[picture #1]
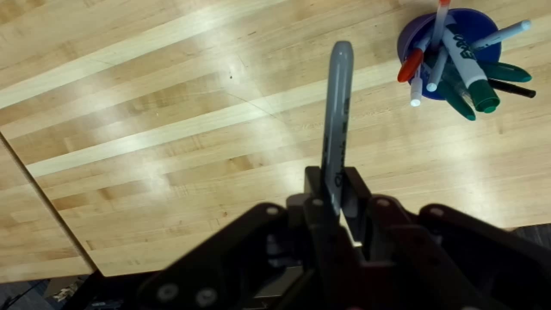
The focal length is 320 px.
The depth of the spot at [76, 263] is 65.9 cm.
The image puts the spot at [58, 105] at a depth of 48.3 cm.
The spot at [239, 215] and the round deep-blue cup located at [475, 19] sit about 41.5 cm from each other.
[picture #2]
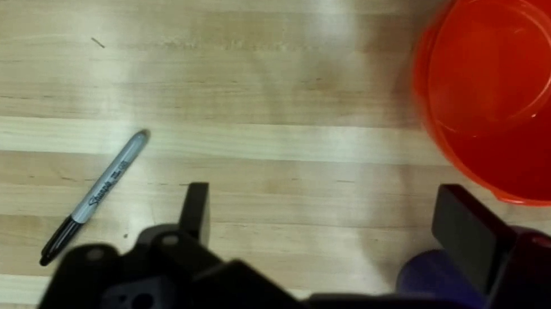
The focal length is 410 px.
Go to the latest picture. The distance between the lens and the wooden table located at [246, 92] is 29.1 cm.
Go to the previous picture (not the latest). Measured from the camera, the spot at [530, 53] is 36.0 cm away.
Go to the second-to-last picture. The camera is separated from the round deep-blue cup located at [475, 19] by 27.9 cm.
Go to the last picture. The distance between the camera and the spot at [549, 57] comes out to 28.6 cm.
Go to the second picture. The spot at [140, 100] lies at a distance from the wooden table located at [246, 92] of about 7.7 cm.
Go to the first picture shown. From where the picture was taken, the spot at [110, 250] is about 63.9 cm away.
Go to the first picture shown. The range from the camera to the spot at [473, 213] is 46.8 cm.
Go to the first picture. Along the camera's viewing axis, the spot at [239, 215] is 53.7 cm out.
